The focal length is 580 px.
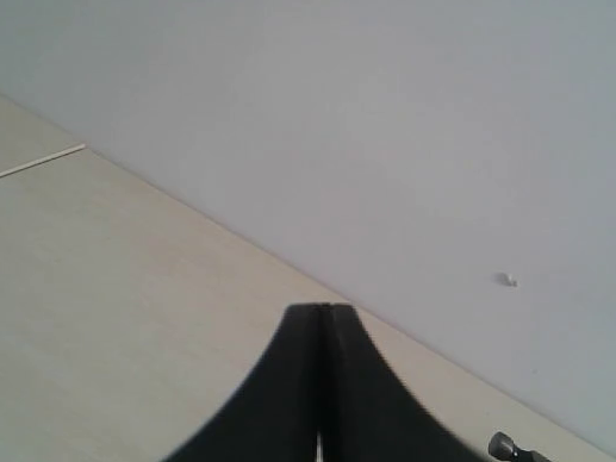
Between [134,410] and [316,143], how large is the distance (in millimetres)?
330

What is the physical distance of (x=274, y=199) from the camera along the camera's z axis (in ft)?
2.227

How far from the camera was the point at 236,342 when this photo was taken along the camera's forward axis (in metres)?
0.546

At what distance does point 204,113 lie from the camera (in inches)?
25.89

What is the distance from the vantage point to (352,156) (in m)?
0.631

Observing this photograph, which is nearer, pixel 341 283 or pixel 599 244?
pixel 599 244

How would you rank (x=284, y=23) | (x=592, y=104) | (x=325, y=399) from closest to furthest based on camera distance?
(x=325, y=399) < (x=592, y=104) < (x=284, y=23)

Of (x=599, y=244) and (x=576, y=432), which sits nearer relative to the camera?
(x=599, y=244)

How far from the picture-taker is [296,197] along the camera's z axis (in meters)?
0.670

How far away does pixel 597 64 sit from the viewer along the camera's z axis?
0.526 meters

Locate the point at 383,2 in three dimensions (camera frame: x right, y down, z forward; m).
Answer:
(0.072, -0.220, 0.552)

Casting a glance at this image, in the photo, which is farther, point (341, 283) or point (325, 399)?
point (341, 283)

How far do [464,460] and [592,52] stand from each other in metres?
0.546

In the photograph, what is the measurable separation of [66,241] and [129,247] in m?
0.061

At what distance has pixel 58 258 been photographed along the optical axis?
526mm

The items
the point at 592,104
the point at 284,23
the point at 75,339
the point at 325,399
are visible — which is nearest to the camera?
the point at 325,399

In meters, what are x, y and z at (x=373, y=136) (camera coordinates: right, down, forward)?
(0.070, -0.100, 0.614)

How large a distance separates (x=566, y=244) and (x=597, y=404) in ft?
0.660

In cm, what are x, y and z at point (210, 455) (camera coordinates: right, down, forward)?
(-1.1, 2.5, 6.9)

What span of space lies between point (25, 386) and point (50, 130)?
40.2 cm

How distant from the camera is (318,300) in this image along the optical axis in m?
0.680

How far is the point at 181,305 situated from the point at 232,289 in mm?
74

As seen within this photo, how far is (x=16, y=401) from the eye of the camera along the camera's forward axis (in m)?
0.392
